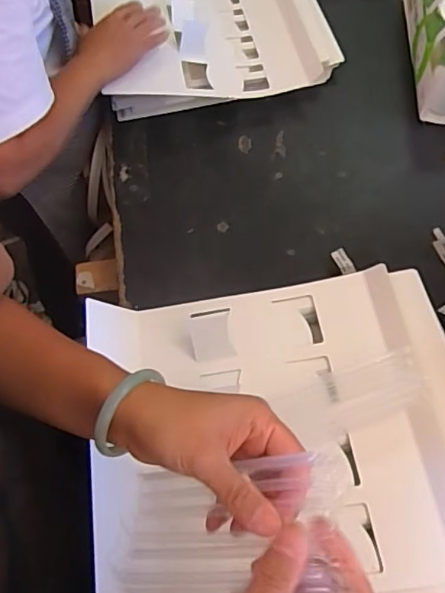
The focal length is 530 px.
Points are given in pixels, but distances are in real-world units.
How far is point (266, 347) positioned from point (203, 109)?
16.20 inches

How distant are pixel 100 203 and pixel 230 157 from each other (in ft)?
0.750

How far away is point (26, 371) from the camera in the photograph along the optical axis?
365 millimetres

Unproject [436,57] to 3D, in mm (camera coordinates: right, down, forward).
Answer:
(281, -314, 709)

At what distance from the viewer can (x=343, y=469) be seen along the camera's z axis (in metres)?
0.465

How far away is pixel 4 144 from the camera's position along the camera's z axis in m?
0.516

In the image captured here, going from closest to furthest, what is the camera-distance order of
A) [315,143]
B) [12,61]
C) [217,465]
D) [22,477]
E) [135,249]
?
1. [217,465]
2. [22,477]
3. [12,61]
4. [135,249]
5. [315,143]

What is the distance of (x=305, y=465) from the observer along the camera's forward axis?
31.3 centimetres

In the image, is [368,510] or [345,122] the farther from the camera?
[345,122]

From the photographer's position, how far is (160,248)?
673 millimetres

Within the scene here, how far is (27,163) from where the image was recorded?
0.548m

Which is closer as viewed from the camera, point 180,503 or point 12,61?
point 180,503

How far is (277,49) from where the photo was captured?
0.769 metres

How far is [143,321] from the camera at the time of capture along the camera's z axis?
52.3cm

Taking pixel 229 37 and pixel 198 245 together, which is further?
pixel 229 37

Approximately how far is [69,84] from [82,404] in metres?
0.423

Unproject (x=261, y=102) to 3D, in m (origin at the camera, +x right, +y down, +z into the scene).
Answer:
(0.055, -0.280, 0.763)

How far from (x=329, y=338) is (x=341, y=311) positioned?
2.9 centimetres

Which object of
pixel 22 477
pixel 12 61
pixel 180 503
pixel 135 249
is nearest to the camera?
pixel 180 503

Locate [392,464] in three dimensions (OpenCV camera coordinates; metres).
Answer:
(0.141, 0.139, 0.455)

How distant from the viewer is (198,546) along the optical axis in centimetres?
33.2

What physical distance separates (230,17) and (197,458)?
72.0 cm

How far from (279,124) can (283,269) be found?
0.750ft
